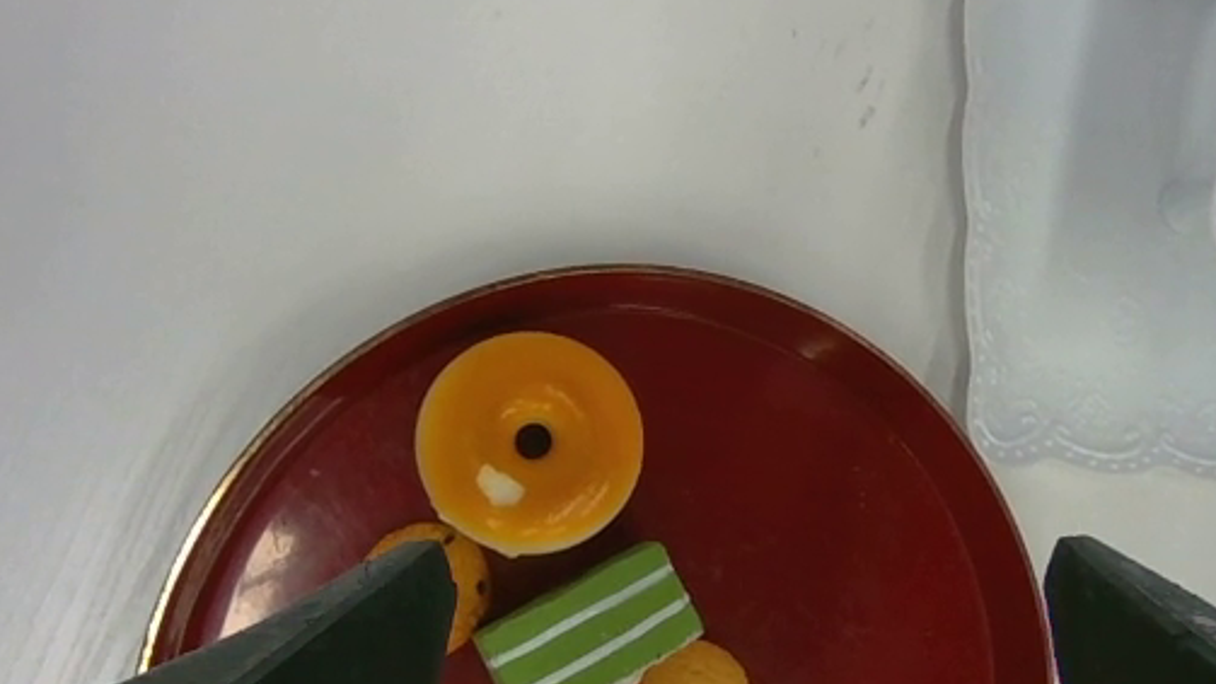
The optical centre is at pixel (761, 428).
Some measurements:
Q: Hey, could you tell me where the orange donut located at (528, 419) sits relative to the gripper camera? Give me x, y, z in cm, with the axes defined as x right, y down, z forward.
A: [-7.3, -0.3, 32.8]
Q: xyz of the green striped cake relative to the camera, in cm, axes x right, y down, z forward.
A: [-5.9, 7.0, 32.4]
